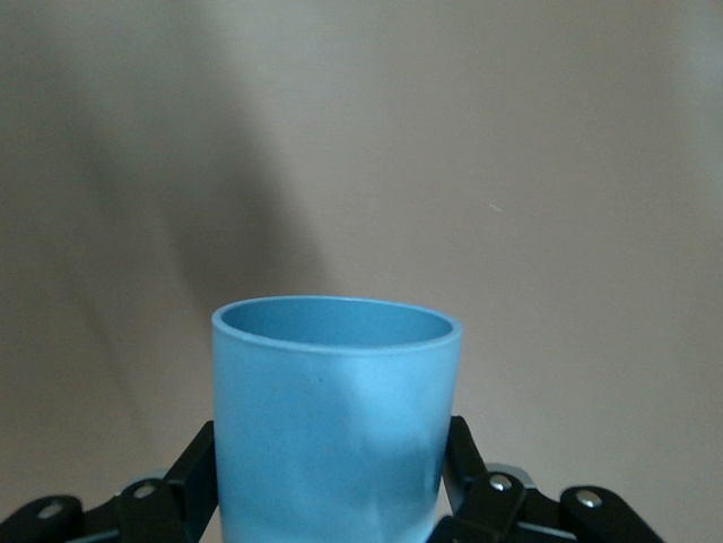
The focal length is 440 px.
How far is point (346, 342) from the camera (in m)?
0.194
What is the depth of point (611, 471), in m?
0.348
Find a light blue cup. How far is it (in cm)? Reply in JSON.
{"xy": [334, 387], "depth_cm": 11.8}
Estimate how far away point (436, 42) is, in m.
0.339
